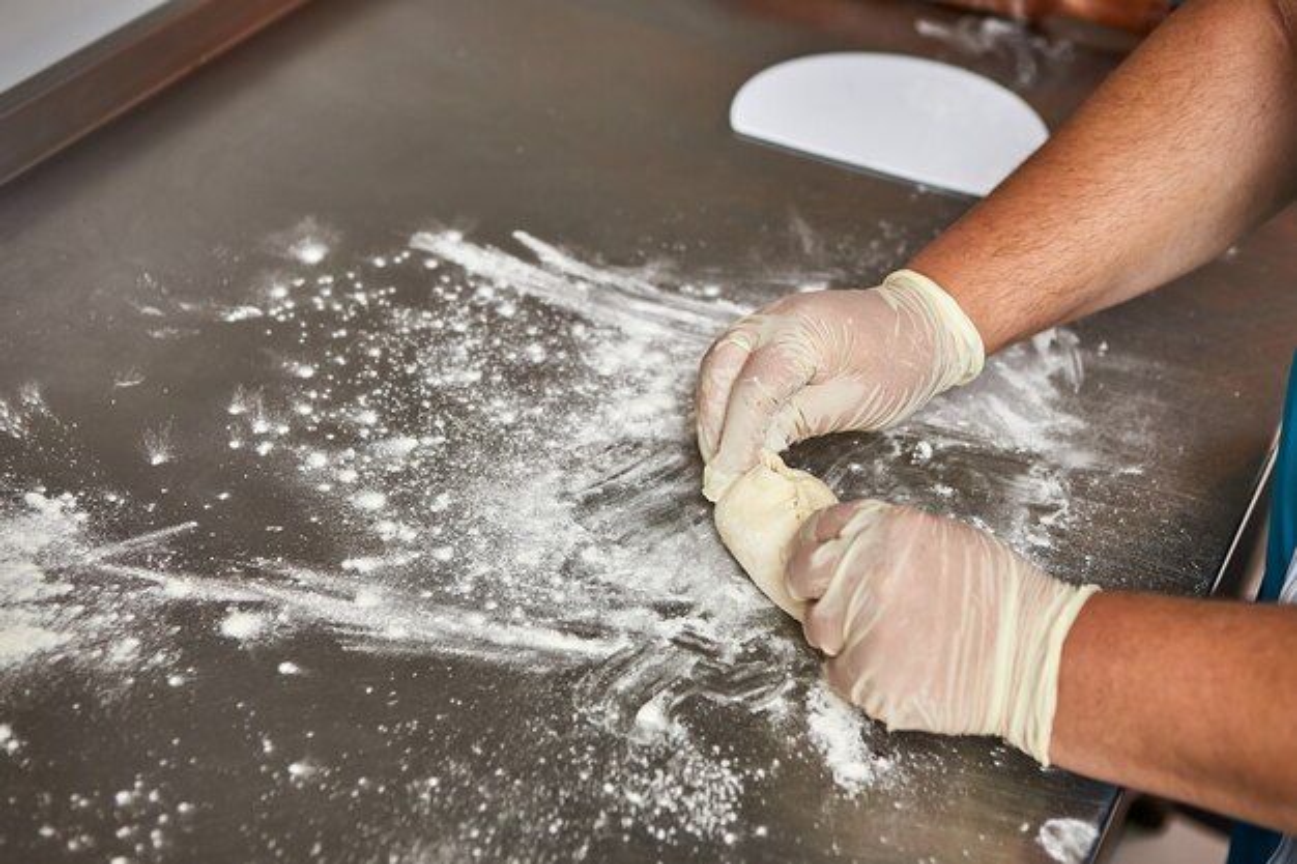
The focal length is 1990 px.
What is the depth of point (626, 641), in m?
0.955
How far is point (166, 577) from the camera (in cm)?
96.2
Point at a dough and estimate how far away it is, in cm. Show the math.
Location: (769, 523)
Edge pixels: (765, 593), (775, 456)
Apparent span = sqrt((775 - 765)^2 + (593 - 456)^2) = 137 px
Real span: about 6.9 cm
Depth = focal length * real span / apparent span = 1990 * 6.9 / 137 = 100.2 cm
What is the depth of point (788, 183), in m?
1.291
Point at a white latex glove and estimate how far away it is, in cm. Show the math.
Location: (933, 622)
Edge pixels: (796, 539), (1057, 697)
Apparent span = sqrt((1057 - 796)^2 + (697 - 539)^2) = 305 px
Real span: about 14.1 cm
Depth = focal length * real span / apparent span = 1990 * 14.1 / 305 = 92.0 cm
